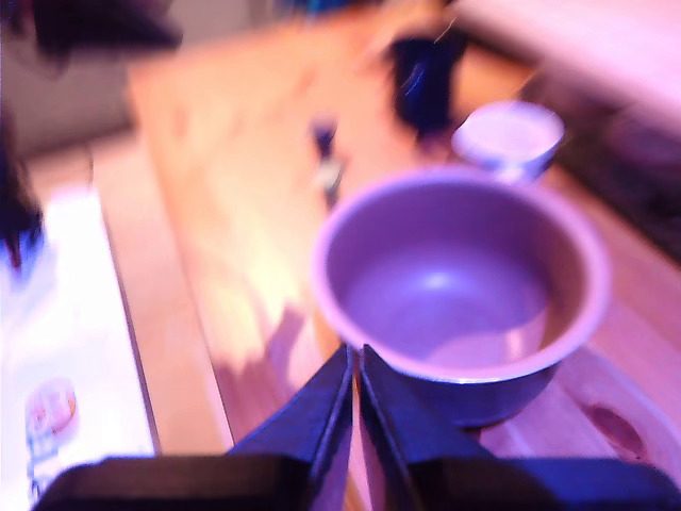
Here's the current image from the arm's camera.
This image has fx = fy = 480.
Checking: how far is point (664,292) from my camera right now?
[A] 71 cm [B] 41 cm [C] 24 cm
[B]
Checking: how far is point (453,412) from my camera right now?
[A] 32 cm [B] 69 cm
[A]
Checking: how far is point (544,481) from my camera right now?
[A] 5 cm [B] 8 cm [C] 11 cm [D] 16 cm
[A]
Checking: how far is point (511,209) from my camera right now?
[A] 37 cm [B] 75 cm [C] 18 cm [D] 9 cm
[A]
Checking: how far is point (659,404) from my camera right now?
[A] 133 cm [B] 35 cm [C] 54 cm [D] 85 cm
[B]
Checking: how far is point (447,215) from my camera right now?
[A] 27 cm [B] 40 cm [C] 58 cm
[B]
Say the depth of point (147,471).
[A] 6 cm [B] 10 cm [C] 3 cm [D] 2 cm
[A]
